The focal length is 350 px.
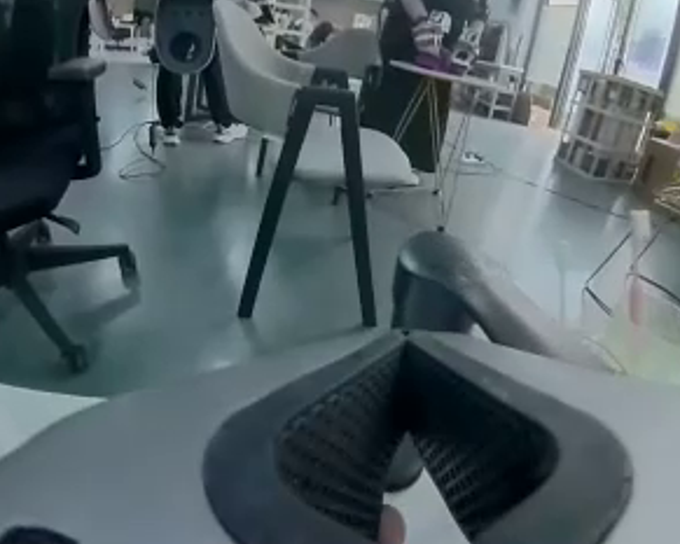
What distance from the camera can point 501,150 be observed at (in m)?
2.715

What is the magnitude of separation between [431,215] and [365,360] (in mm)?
1549

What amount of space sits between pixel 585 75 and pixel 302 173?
9.633ft

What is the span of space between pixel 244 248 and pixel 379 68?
38.77 inches

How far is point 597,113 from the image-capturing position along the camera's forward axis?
2.178 m

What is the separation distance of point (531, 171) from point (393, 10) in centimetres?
167.2

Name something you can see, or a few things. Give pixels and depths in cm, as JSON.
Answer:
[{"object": "black cylinder", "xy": [449, 274], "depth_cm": 14.3}]

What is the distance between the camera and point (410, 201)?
65.78 inches

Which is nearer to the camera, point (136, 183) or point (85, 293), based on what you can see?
point (85, 293)

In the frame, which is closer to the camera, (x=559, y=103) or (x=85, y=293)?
(x=85, y=293)

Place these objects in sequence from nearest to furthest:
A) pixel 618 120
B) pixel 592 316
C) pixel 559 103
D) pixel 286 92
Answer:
1. pixel 286 92
2. pixel 592 316
3. pixel 618 120
4. pixel 559 103

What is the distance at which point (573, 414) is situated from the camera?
6.6 cm

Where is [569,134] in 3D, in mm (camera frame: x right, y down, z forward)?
(2011, -1123, 2519)

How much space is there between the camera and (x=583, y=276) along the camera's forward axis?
126.5 cm

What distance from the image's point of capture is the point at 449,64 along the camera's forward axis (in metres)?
1.216

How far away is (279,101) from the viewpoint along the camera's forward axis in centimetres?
63.5

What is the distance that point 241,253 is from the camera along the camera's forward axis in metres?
1.204

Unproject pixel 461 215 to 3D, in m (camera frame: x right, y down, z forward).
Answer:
(0.576, -0.252, 1.606)
